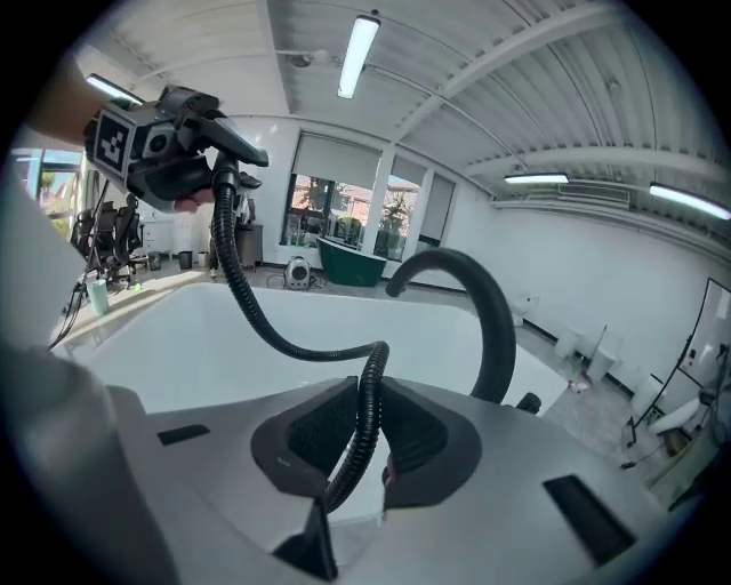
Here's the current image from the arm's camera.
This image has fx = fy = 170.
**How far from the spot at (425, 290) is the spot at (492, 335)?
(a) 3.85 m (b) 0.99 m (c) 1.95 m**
a

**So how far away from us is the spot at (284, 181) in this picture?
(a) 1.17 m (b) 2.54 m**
b

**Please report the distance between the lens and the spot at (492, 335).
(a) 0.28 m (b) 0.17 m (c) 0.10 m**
c

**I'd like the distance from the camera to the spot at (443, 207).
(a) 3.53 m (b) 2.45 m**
a

